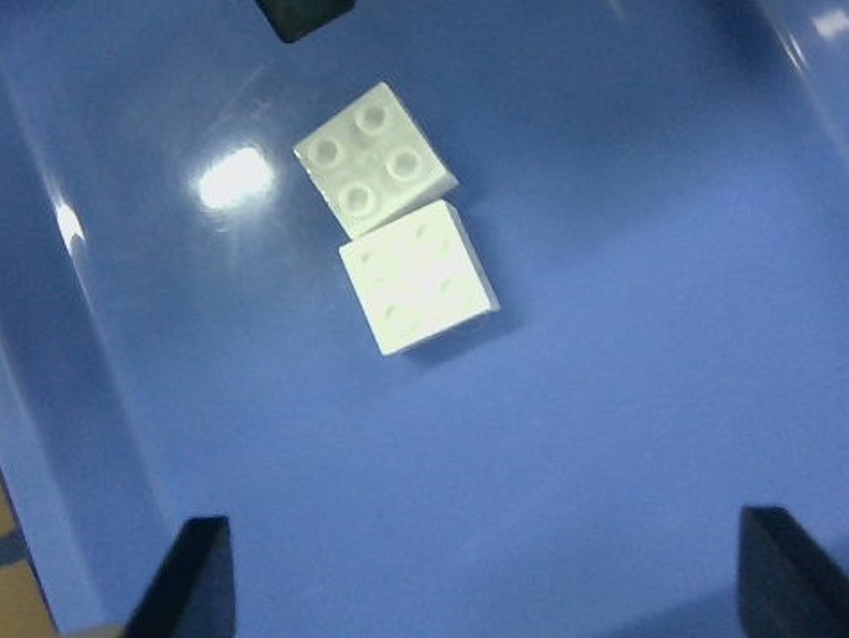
Quick sanity check: is the white block at pixel x=420, y=283 closer than 4.3 centimetres to the end effector tips? Return a boolean.
Answer:
false
